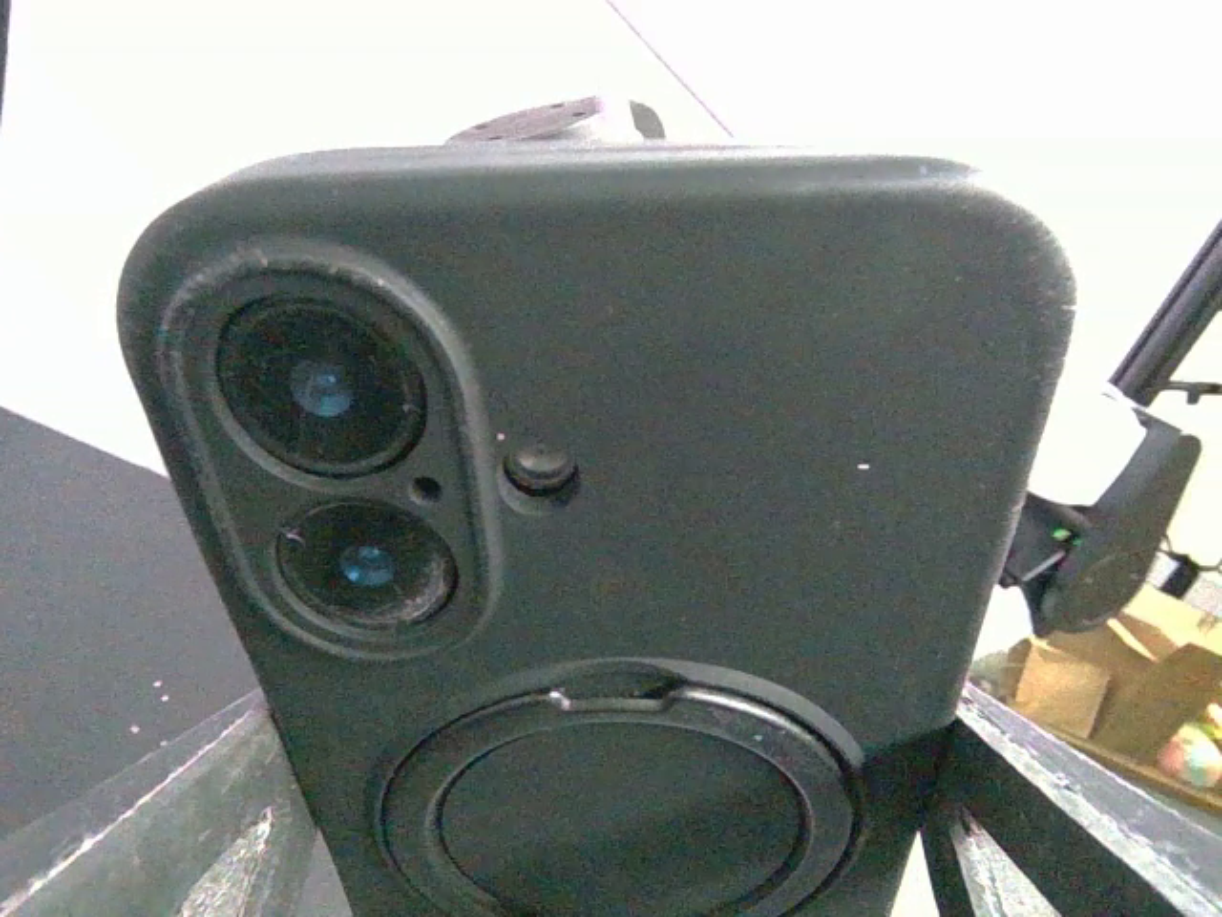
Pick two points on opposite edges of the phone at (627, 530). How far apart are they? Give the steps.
Real span ~ 7.9 cm
Edges: (194, 528), (1011, 533)
Span in the image = sqrt((1011 - 194)**2 + (533 - 528)**2) = 817 px
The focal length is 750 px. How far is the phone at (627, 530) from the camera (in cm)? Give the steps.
Distance from the camera = focal length * real span / span in the image = 750 * 7.9 / 817 = 7.3 cm
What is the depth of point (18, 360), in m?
0.746
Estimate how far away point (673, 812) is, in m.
0.091
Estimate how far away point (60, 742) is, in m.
0.443
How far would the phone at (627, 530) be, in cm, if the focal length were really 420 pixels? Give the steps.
Distance from the camera = focal length * real span / span in the image = 420 * 7.9 / 817 = 4.1 cm
